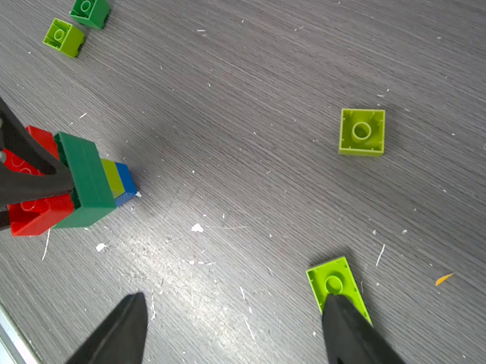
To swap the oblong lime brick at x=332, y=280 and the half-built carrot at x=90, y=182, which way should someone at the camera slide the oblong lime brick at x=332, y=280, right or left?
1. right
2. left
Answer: 2
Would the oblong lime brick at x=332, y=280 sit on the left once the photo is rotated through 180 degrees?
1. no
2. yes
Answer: 2
